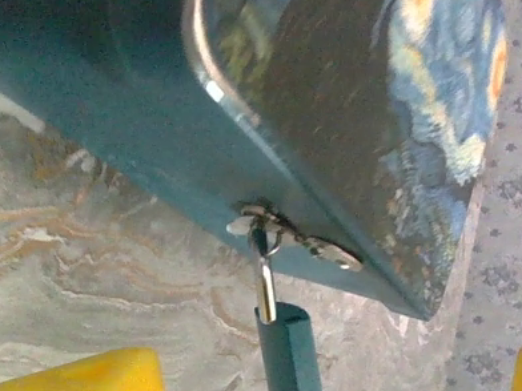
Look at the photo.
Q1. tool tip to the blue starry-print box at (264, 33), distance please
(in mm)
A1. Looks like 60 millimeters.

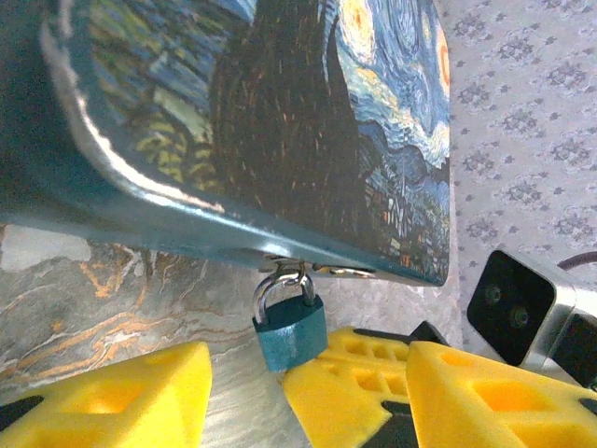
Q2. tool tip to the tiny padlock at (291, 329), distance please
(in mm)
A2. Looks like 30 millimeters.

